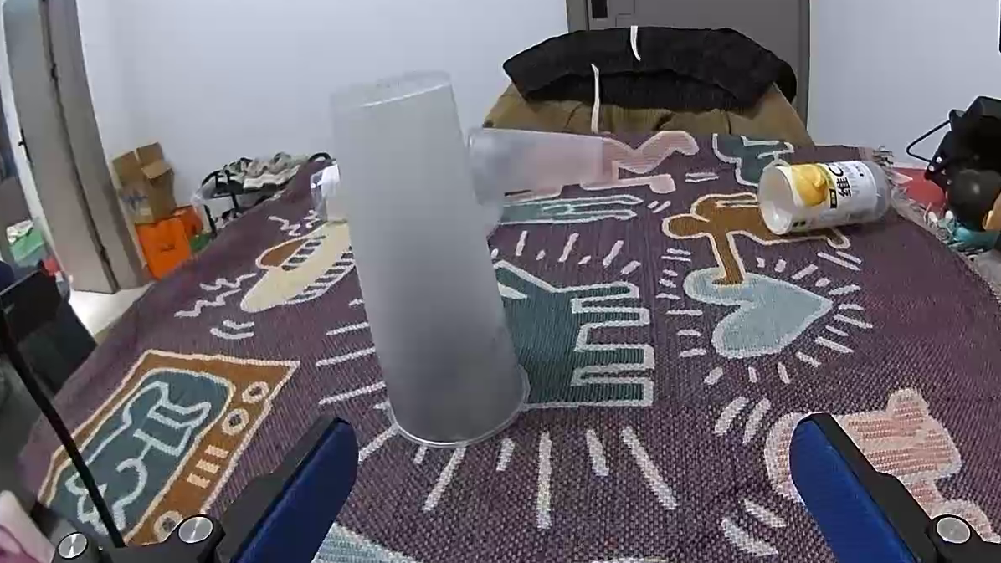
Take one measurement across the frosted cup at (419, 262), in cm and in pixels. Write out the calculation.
Actual size ≈ 6.5 cm
Edges: (359, 278), (486, 245)
Size in the image = √((486 - 359)² + (278 - 245)²) = 131 px
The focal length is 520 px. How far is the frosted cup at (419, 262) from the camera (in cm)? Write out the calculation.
Distance = focal length · actual size / size in the image = 520 · 6.5 / 131 = 25.8 cm
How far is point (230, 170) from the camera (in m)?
1.813
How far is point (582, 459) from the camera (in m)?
0.254
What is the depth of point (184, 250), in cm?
208.7
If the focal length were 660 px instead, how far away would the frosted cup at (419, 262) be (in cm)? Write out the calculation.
Distance = focal length · actual size / size in the image = 660 · 6.5 / 131 = 32.7 cm
